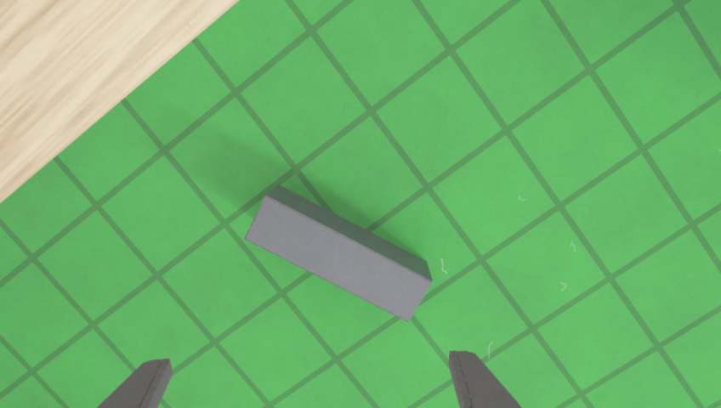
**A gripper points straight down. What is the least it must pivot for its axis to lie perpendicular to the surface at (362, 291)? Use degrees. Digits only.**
0

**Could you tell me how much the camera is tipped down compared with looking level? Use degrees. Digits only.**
78

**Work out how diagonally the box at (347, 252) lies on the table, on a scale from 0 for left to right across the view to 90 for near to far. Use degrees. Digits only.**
28

